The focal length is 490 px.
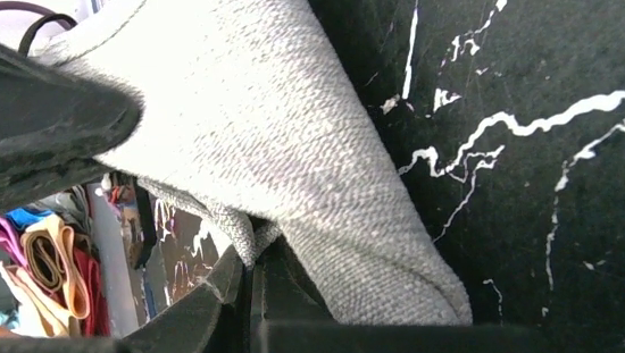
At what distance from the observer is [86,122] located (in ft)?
0.327

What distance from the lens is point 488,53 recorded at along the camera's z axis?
8.6 centimetres

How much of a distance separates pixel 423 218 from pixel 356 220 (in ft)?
0.063

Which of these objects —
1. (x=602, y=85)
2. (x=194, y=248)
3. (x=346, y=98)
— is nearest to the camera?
(x=602, y=85)

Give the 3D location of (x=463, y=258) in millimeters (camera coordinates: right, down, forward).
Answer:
(28, 15, 94)

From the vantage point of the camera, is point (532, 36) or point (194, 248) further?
point (194, 248)

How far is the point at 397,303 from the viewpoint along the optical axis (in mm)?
90

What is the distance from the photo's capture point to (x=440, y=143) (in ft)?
0.318

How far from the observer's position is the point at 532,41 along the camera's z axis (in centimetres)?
7.9

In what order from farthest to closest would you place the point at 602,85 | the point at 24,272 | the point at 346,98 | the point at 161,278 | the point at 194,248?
the point at 24,272 > the point at 161,278 > the point at 194,248 > the point at 346,98 > the point at 602,85

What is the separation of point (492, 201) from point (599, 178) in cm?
1.9

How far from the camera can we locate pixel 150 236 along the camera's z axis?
333 millimetres

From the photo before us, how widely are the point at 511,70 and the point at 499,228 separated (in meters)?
0.026

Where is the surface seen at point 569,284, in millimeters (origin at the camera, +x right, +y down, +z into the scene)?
(39, 16, 76)

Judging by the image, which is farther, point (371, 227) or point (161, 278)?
point (161, 278)

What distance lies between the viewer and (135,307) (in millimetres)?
405

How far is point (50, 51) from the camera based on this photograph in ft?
0.372

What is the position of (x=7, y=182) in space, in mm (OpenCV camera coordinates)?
(-65, 1, 99)

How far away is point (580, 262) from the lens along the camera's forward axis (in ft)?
0.246

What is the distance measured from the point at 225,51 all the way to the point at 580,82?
64mm

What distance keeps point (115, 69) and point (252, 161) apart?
42 millimetres

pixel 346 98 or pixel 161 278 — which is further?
pixel 161 278
